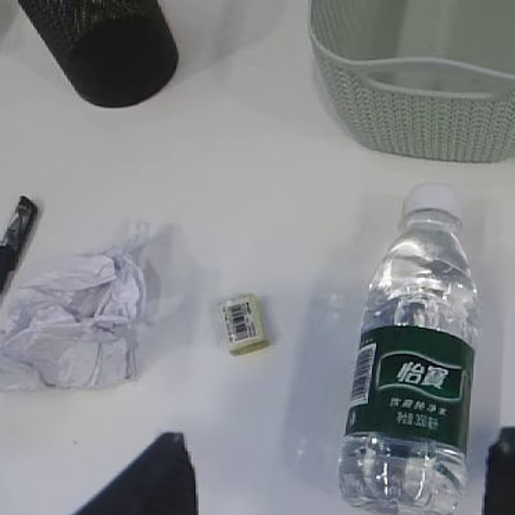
- Which way to the small eraser located at 242,313 from the tool tip, left or right?
- left
- Figure out the distance from the fingertips to the green woven basket located at 432,79. A rough figure will do.
- 278 mm
- how far is the green label located at 411,392 away from the gripper tips
A rough figure will do.
- 198 mm
- How far is the small eraser located at 242,313 beyond where the jaws currently end, along the gripper axis? A rough figure will do.
- 259 mm
